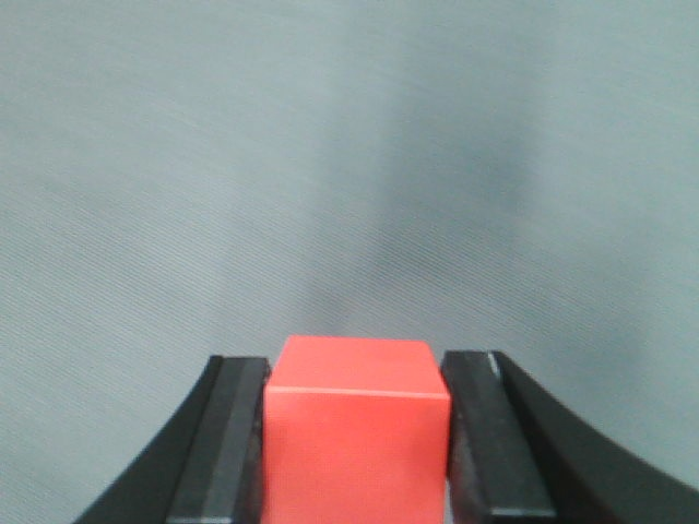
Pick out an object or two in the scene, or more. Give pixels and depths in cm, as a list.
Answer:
- magnetic block (355,437): 10.1 cm

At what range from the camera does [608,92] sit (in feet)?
0.774

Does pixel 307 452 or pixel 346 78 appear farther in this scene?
pixel 346 78

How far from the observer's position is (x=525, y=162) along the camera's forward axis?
0.231 metres

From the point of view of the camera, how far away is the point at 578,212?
228 mm

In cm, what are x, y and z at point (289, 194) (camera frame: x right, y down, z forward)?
(-2.5, -2.1, 22.7)

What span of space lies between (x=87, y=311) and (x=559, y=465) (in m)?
0.195

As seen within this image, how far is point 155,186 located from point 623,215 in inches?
7.72

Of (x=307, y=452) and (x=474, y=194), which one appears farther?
(x=474, y=194)

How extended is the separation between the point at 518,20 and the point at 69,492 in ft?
0.877

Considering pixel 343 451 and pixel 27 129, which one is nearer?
pixel 343 451

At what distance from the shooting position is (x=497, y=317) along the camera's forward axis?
22.1cm

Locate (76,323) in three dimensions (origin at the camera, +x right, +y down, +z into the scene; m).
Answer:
(-0.108, 0.032, 0.217)

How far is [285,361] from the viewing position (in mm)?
112

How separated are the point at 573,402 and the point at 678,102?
137mm

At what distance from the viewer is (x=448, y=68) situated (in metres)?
0.236

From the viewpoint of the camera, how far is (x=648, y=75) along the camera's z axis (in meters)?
0.237

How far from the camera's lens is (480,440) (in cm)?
8.7
